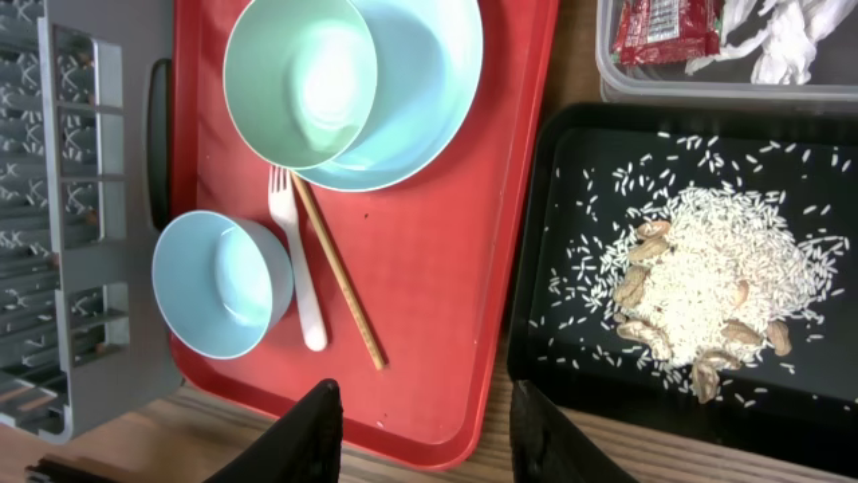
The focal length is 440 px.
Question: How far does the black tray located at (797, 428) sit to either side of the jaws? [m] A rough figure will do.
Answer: 0.23 m to the right.

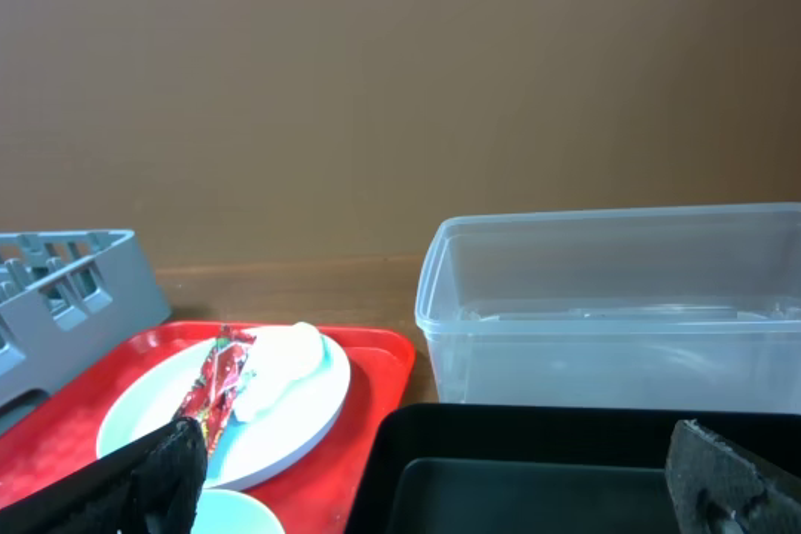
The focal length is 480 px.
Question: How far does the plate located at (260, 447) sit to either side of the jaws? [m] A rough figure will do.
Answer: 0.13 m to the left.

